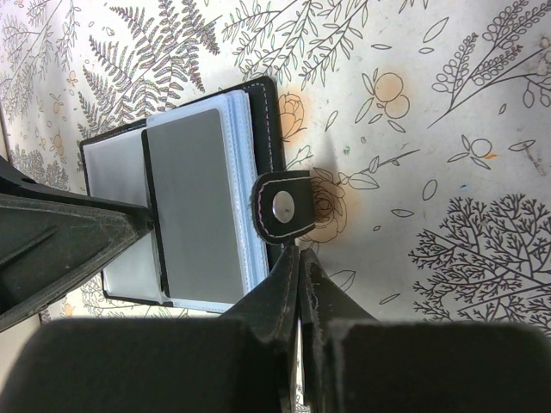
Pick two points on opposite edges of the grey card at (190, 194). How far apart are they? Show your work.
Real size ≈ 8.6 cm
Opposite edges: (180, 118), (204, 300)
Size in the image = √((204 - 180)² + (300 - 118)²) = 184 px
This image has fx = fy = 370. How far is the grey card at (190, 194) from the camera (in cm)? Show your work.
Distance = focal length × real size / size in the image = 370 × 8.6 / 184 = 17.3 cm
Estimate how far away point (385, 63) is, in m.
0.127
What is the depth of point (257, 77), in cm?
15.9
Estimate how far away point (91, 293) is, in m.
0.267
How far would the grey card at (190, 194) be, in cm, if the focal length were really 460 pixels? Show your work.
Distance = focal length × real size / size in the image = 460 × 8.6 / 184 = 21.5 cm
